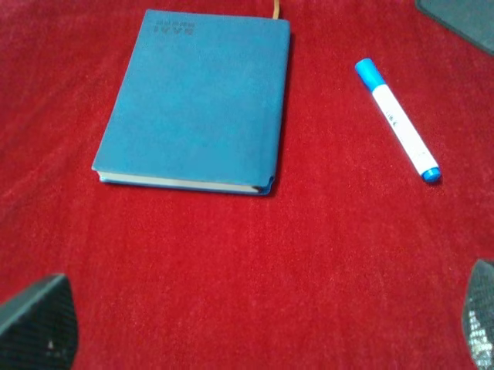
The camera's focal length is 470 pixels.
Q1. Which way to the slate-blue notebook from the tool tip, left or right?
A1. left

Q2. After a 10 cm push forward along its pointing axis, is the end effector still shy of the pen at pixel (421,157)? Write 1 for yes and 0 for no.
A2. 1

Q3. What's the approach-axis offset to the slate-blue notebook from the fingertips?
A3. 30.1 cm

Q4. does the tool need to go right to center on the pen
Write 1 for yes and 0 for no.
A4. 1

